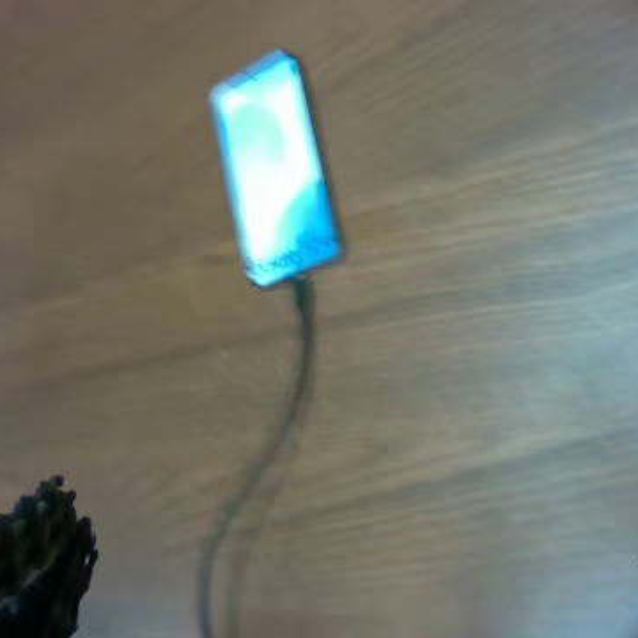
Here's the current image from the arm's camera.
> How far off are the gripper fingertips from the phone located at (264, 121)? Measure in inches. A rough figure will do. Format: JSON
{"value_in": 15}
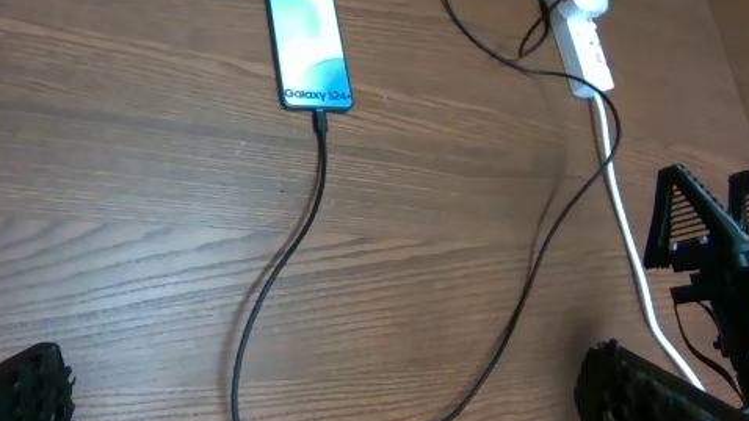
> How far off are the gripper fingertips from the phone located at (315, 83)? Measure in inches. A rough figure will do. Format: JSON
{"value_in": 17}
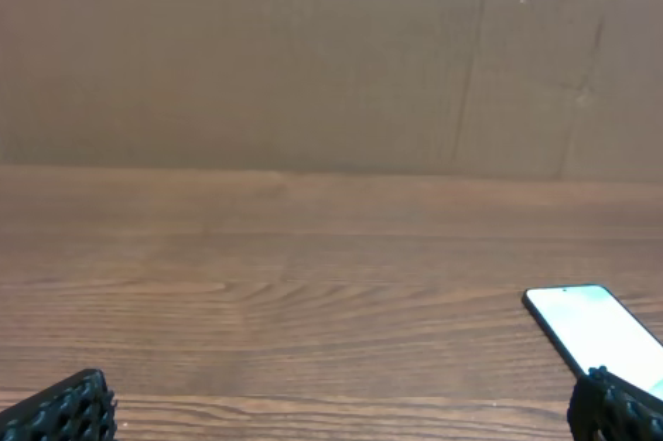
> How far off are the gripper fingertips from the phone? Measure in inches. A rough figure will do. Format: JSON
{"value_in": 13}
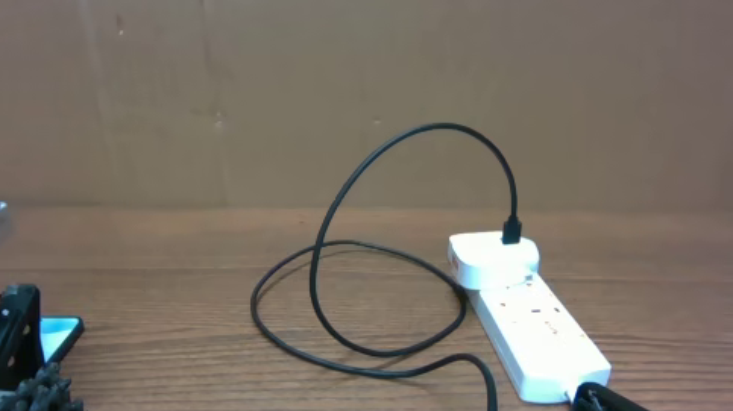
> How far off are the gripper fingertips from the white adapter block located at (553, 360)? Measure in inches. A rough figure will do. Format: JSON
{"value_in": 11}
